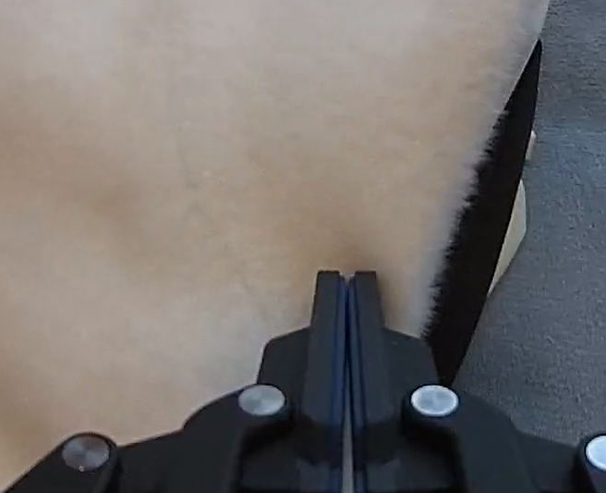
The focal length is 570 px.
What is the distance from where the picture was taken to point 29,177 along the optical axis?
16.1 cm

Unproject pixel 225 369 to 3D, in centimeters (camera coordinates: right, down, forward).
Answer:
(-1.8, 2.8, 12.7)

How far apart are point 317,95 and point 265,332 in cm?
6.2

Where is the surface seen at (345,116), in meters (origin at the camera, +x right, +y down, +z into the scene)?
(0.011, -0.032, 0.139)

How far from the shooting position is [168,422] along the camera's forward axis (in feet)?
0.413

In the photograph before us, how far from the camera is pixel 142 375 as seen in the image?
13.2cm

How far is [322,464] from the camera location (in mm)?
76

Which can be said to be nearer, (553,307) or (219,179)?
(219,179)

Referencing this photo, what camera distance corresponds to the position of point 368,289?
113 millimetres

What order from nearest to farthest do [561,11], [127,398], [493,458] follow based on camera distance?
1. [493,458]
2. [127,398]
3. [561,11]

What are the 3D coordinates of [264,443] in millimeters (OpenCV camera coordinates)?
(-6, 29, 80)

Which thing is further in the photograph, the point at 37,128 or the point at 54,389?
the point at 37,128

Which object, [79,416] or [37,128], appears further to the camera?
[37,128]

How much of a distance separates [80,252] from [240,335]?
54mm

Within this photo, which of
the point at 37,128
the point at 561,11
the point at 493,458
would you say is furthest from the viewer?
the point at 561,11

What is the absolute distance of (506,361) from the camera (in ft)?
0.594

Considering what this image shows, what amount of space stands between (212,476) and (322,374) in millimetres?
28

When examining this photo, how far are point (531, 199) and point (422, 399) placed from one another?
5.68 inches

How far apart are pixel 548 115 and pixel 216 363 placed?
17.2 cm

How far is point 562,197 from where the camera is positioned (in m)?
0.200

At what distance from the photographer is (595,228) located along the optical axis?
0.627ft

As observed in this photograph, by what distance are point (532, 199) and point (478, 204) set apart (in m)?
0.040

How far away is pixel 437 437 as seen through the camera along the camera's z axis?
0.077m
